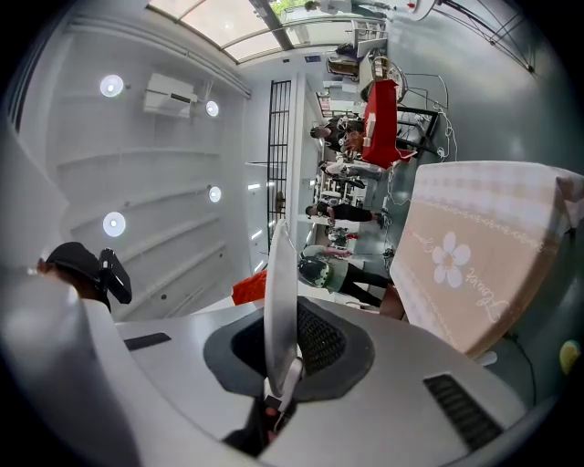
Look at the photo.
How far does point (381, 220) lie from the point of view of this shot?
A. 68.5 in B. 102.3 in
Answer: B.
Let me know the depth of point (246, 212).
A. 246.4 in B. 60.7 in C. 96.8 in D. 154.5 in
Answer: A.
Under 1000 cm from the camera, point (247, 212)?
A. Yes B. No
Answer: A.
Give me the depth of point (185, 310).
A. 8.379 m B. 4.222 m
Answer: B.
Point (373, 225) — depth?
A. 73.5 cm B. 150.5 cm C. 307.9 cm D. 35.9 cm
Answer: C.
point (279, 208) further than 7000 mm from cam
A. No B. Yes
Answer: A.
